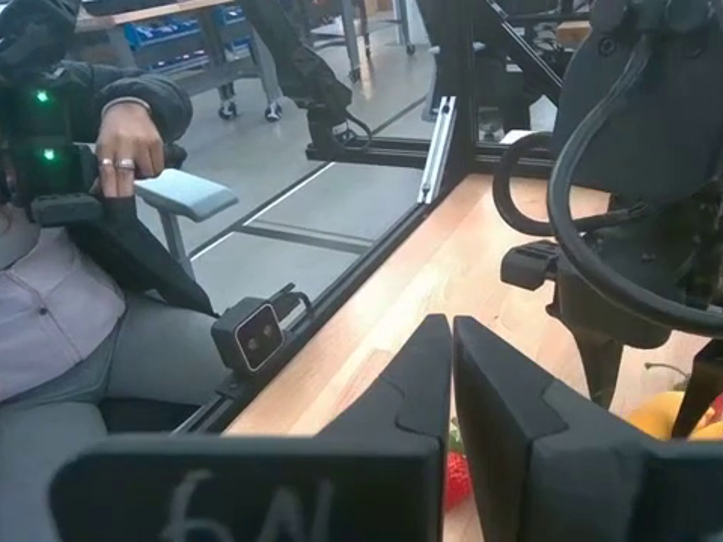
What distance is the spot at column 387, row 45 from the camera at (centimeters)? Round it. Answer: 504 centimeters.
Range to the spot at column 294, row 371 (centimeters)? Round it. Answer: 42 centimeters.
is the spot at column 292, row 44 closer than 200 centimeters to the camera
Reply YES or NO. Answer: YES.
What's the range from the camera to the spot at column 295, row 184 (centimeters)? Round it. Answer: 306 centimeters.
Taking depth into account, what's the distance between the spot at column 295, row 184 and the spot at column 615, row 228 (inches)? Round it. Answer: 115 inches.
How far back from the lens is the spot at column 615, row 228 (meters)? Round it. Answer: 0.23 meters.
